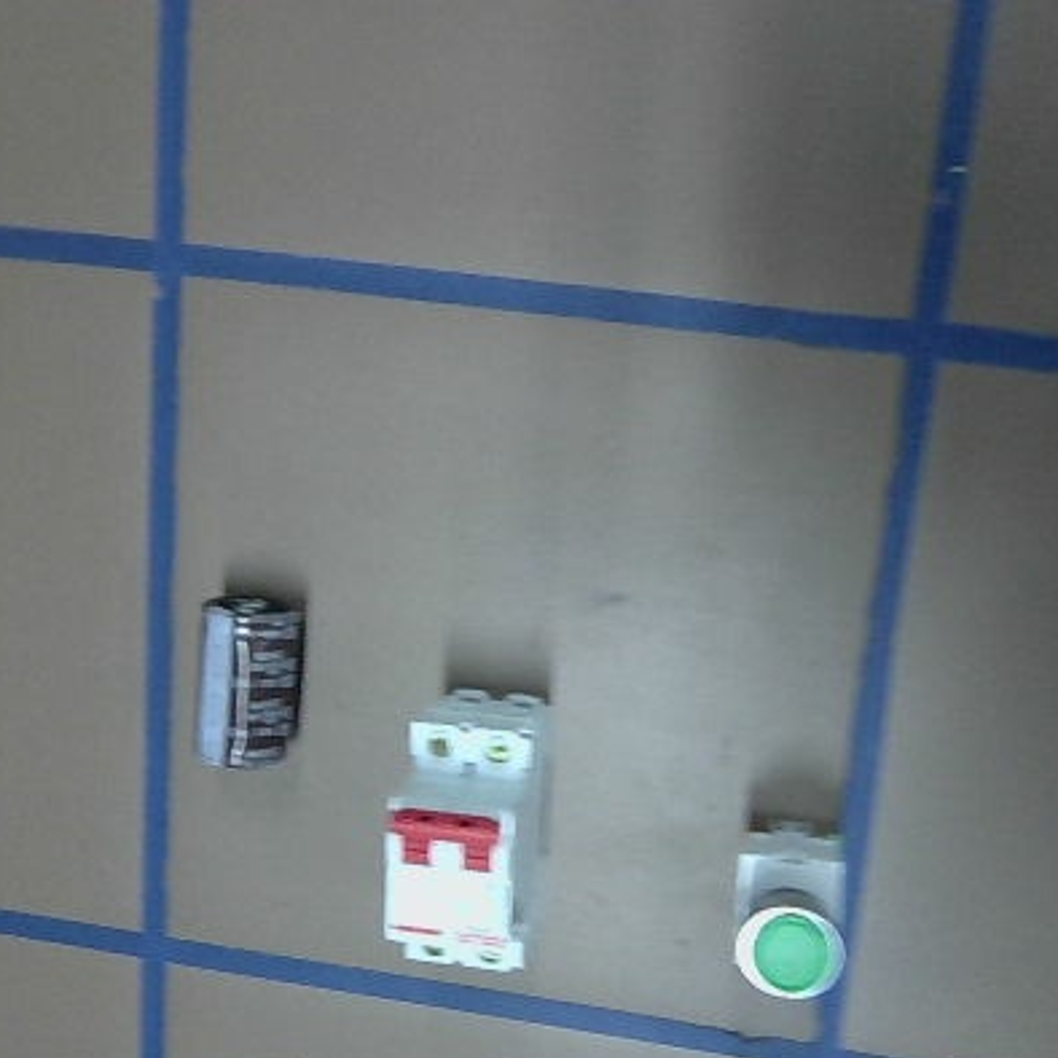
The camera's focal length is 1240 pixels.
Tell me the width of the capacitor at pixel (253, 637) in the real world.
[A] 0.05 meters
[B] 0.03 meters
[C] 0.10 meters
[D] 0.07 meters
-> [B]
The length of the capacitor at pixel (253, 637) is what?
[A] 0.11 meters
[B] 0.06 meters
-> [B]
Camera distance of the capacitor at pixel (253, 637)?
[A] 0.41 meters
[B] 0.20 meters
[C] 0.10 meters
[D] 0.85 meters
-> [A]
